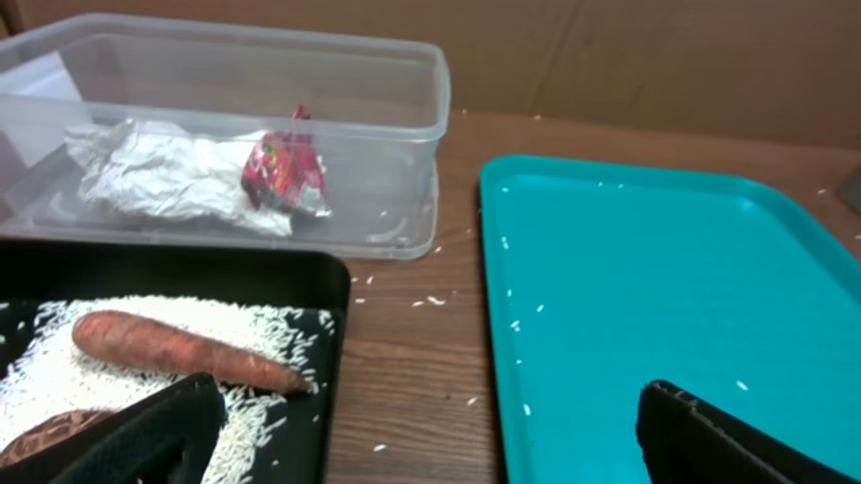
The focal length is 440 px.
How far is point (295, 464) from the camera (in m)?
0.205
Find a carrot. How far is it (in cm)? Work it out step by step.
Position in the image: (127, 340)
Endpoints: (73, 329), (297, 373)
Size in the image = sqrt((297 - 73)^2 + (373 - 329)^2) = 228 px
Physical size: about 11.6 cm
Distance from the camera = focal length * physical size / size in the image = 440 * 11.6 / 228 = 22.4 cm
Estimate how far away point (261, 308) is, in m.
0.277
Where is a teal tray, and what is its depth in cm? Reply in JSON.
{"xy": [670, 277], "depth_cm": 33.4}
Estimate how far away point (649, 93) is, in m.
0.588
